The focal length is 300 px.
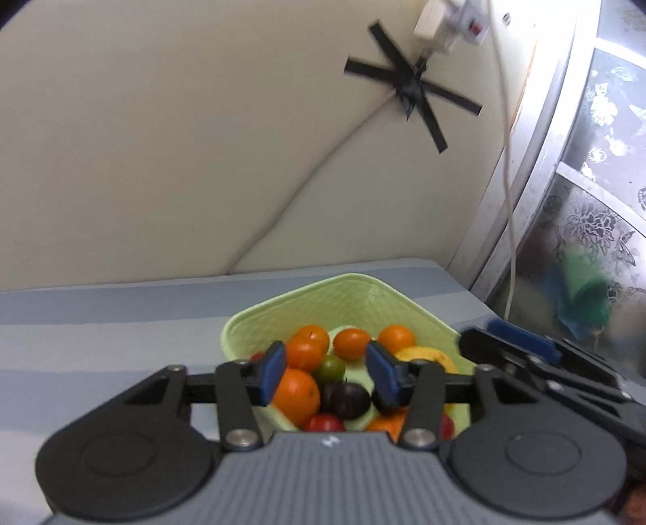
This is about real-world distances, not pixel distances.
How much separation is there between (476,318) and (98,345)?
0.44 m

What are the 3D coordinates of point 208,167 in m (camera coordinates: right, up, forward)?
(-0.116, 0.106, 0.259)

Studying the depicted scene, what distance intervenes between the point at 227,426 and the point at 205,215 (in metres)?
0.27

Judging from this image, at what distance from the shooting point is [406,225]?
0.43 meters

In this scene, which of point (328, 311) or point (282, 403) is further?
point (328, 311)

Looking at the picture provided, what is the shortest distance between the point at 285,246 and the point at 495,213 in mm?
370

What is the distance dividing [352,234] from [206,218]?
0.19 meters

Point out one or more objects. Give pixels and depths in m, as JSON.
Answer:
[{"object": "blue-striped tablecloth", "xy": [101, 323], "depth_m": 0.218}, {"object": "light green basket", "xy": [355, 301], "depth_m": 0.292}]

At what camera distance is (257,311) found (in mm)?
215

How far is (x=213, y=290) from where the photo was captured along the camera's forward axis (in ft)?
1.00

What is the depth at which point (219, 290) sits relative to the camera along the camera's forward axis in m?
0.31

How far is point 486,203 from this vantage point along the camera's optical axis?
47.9 centimetres

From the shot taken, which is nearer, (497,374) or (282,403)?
(497,374)

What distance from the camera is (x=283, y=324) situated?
241 millimetres

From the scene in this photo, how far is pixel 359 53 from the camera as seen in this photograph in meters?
0.25

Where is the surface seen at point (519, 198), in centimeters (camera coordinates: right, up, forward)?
(34.5, 14.5, 45.7)

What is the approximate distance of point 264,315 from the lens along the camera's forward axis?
0.22m

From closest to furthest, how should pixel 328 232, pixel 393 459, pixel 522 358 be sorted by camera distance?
1. pixel 393 459
2. pixel 522 358
3. pixel 328 232
